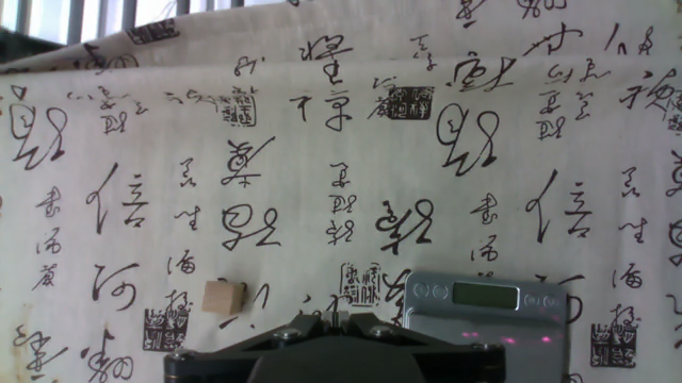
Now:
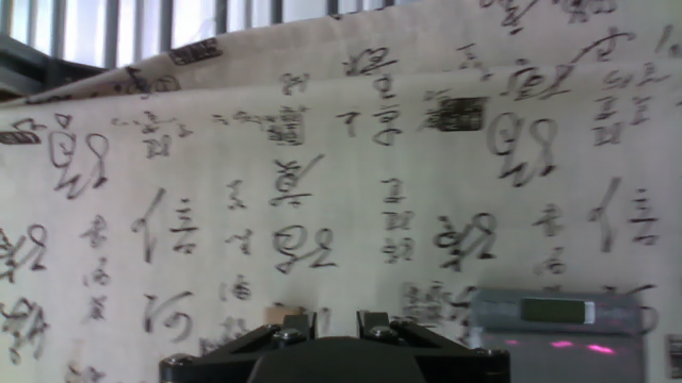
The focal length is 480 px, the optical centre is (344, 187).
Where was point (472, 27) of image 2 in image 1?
[425, 19]
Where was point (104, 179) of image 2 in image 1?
[62, 152]
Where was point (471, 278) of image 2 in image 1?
[408, 261]
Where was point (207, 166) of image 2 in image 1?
[160, 143]
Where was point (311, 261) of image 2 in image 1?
[256, 239]
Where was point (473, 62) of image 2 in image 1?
[426, 52]
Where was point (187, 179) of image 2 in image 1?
[140, 154]
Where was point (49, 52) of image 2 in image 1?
[14, 26]
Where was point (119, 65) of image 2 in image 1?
[81, 42]
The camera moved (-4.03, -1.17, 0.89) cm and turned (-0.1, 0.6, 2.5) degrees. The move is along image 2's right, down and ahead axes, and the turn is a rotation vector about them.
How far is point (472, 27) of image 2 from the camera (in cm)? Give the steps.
Match in image 1: (425, 19)
Lens distortion: small
Corrected for the turn = (425, 19) rotated by (0.1, -0.6, -2.5) degrees = (412, 15)
Parallax in x = 412 − 472 = -60 px
Pixels from centre = 412 − 344 = 68 px
Depth = (focal length × move right − pixels from centre × move ahead) / parallax = (480 × (-4.03) − 68 × 0.89) / (-60) = (-1934.4 − 60.52) / (-60) = -1994.92 / (-60) = 33.2 cm
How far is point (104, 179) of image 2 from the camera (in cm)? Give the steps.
Match in image 1: (62, 152)
Lens distortion: small
Corrected for the turn = (62, 152) rotated by (0.1, -0.6, -2.5) degrees = (54, 163)
Parallax in x = 54 − 104 = -50 px
Pixels from centre = 54 − 344 = -290 px
Depth = (focal length × move right − pixels from centre × move ahead) / parallax = (480 × (-4.03) − (-290) × 0.89) / (-50) = (-1934.4 − (-258.1)) / (-50) = -1676.3 / (-50) = 33.5 cm
